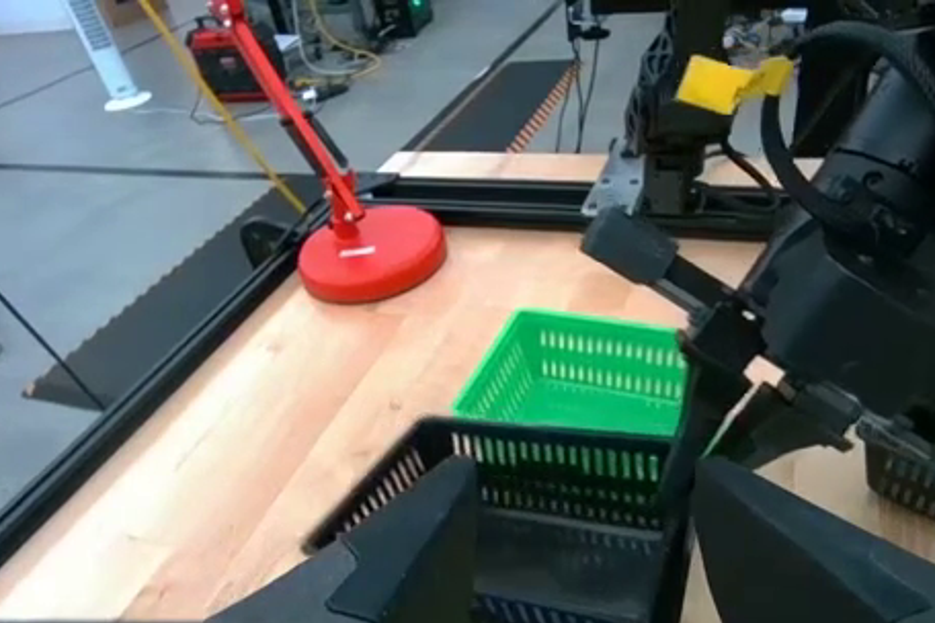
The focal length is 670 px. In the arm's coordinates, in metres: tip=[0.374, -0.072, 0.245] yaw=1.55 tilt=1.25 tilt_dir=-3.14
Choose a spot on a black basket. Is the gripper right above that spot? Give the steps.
Black basket: at (581, 580)
Where the gripper would land: below the image
Offset right in the image ≈ 0.002 m
Offset up in the image ≈ 0.141 m
Image right, in the arm's axes = (cos(yaw), sin(yaw)) = (cos(1.55), sin(1.55)) = (0.021, 1.000)
Image up, in the arm's axes = (-sin(yaw), cos(yaw)) = (-1.000, 0.021)
Move = offset right * image right + offset up * image up = 0.002 * (0.021, 1.000) + 0.141 * (-1.000, 0.021) = (-0.141, 0.005) m
Target = tip + move = (0.374, -0.072) + (-0.141, 0.005) = (0.233, -0.067) m
Distance to move = sqrt((-0.141)^2 + 0.005^2) = 0.141 m
Lined up (within 0.02 m)? 0.141 >= 0.02, so no
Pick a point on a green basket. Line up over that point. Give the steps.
Green basket: at (577, 369)
Where the gripper would land: below the image
Offset right in the image ≈ 0.012 m
Offset up in the image ≈ 0.319 m
Image right, in the arm's axes = (cos(yaw), sin(yaw)) = (cos(1.55), sin(1.55)) = (0.021, 1.000)
Image up, in the arm's axes = (-sin(yaw), cos(yaw)) = (-1.000, 0.021)
Move = offset right * image right + offset up * image up = 0.012 * (0.021, 1.000) + 0.319 * (-1.000, 0.021) = (-0.319, 0.019) m
Target = tip + move = (0.374, -0.072) + (-0.319, 0.019) = (0.055, -0.053) m
Distance to move = sqrt((-0.319)^2 + 0.019^2) = 0.320 m
Lined up to begin with (within 0.02 m)? 0.320 >= 0.02, so no
